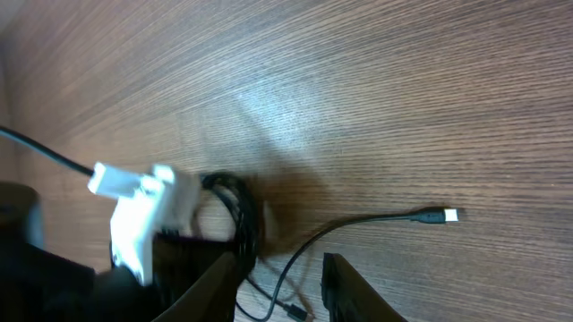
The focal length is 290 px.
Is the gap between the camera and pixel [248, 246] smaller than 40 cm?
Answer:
Yes.
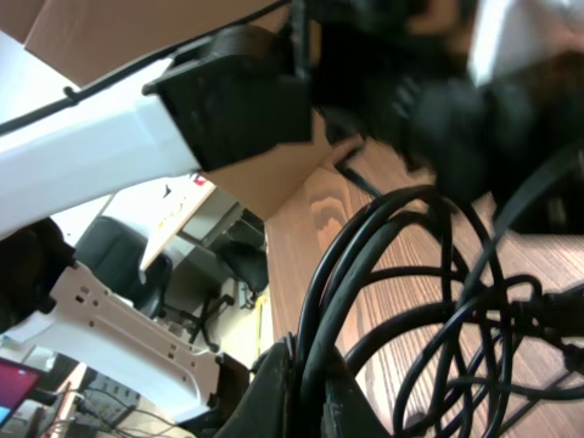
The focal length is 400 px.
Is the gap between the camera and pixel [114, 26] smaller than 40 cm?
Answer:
No.
